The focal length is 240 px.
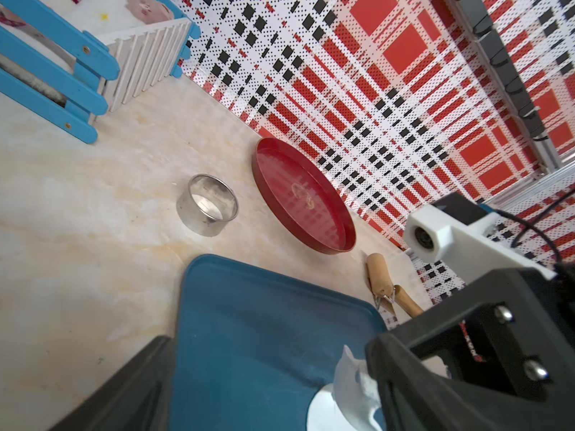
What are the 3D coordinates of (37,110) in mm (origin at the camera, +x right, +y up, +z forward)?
(-250, 98, 223)

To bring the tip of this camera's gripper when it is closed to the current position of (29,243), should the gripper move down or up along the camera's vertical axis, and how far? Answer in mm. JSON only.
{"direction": "up", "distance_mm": 30}

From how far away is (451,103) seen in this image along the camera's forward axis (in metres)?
0.634

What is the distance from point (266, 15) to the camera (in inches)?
19.89

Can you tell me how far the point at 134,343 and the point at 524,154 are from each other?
3.234 ft

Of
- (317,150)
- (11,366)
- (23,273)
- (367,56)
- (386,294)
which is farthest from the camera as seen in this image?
(317,150)

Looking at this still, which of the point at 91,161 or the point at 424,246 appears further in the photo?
the point at 91,161

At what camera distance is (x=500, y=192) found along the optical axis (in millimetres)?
801

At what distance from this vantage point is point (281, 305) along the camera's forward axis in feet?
1.014

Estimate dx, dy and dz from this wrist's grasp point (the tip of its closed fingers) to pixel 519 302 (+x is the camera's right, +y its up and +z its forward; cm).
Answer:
(10.7, 1.4, 1.7)

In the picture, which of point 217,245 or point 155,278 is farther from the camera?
point 217,245

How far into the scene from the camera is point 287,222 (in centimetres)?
42.5

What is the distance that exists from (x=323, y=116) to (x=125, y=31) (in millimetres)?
492

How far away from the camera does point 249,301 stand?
277 mm

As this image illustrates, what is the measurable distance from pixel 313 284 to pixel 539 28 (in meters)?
0.687

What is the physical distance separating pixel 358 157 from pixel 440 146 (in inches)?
8.75

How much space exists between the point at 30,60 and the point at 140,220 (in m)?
0.159

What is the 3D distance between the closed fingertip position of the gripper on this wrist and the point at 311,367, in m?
0.221

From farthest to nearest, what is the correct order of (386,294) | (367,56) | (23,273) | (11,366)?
(367,56), (386,294), (23,273), (11,366)

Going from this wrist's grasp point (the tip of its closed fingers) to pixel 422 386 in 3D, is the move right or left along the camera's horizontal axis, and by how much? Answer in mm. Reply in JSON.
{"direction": "right", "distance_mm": 44}

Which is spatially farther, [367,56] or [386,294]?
[367,56]

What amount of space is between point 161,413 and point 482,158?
0.908 m

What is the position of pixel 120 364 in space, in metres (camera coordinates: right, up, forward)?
(-0.121, -0.101, 0.167)

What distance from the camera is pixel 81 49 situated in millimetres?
193

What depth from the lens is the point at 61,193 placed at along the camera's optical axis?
20.2cm

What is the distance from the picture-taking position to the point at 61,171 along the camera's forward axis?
0.212m

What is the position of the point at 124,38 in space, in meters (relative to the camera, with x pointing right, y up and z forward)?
(-0.165, 0.166, 0.230)
